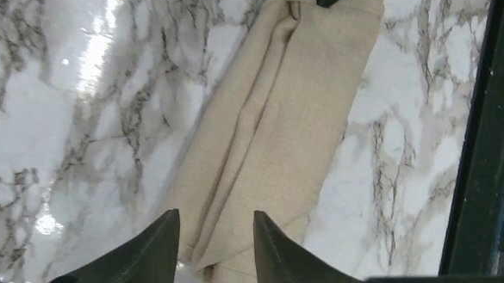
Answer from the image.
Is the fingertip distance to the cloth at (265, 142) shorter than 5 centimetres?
No
